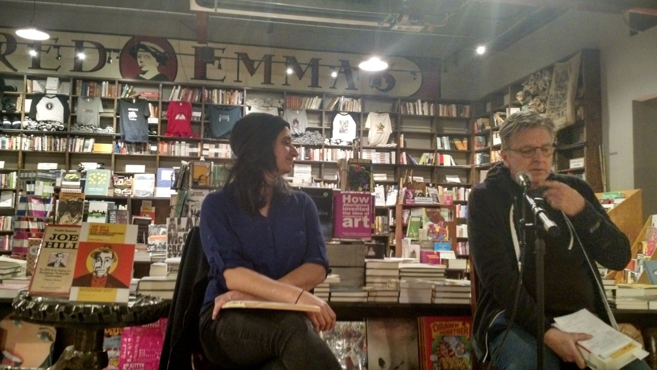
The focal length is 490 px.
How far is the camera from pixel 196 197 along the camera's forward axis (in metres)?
2.52

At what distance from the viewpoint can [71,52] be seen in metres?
7.30

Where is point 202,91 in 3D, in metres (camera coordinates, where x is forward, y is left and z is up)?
(7.30, 1.86, 1.38)

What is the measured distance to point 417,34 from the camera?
8.33 metres

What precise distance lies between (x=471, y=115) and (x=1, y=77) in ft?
23.2

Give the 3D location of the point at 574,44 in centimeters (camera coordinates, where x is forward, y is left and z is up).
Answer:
(602, -300, 170)

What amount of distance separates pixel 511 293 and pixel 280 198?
82 centimetres

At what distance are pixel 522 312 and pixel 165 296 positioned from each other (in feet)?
4.98

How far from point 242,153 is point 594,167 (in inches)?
191

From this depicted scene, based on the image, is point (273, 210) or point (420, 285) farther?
point (420, 285)

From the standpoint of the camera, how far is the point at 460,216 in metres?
7.66

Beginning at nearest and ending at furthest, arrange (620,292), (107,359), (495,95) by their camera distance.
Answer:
(107,359) → (620,292) → (495,95)

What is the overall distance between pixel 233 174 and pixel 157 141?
5.90 meters

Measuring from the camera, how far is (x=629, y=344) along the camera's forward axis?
138cm

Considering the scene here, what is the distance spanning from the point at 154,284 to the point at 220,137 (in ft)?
17.0

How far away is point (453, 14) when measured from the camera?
24.0 feet

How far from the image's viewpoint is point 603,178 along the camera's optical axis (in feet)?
17.4

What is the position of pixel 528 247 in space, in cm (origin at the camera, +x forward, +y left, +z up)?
(159, -64, -20)

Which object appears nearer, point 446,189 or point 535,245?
point 535,245

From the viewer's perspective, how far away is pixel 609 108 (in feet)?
17.8

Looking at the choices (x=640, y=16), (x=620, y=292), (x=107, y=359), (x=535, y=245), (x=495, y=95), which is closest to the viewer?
(x=535, y=245)

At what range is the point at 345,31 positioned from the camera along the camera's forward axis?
827 centimetres

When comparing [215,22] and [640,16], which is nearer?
[640,16]
